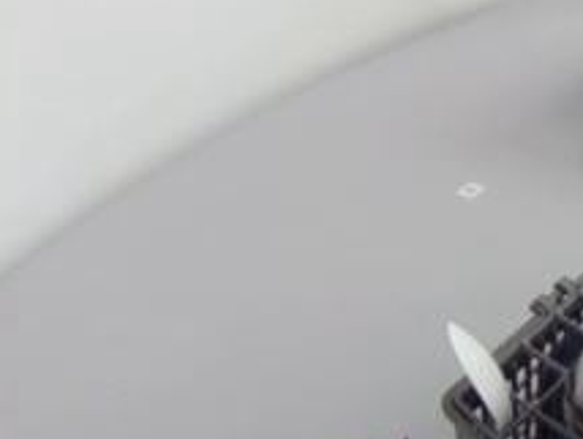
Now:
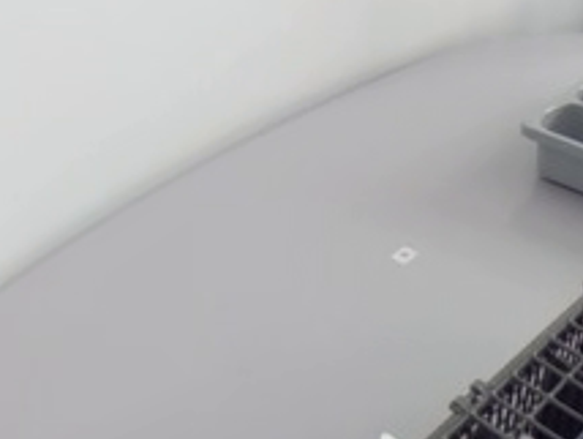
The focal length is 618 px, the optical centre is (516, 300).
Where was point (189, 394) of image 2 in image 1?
[235, 338]
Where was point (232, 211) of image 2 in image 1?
[285, 157]
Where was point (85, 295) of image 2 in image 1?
[128, 247]
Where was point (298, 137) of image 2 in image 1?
[353, 86]
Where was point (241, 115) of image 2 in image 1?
[292, 67]
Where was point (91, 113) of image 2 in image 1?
[133, 64]
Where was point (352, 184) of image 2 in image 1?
[412, 125]
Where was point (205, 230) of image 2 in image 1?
[256, 177]
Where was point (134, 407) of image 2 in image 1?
[175, 355]
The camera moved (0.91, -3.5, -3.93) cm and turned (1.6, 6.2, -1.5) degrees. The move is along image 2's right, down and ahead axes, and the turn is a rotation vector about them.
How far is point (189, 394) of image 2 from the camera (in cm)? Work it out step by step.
In image 1: (235, 338)
Lens distortion: too large to triangulate
Depth ≈ 37.0 cm
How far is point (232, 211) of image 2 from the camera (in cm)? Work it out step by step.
In image 1: (285, 157)
Lens distortion: too large to triangulate
Depth ≈ 51.5 cm
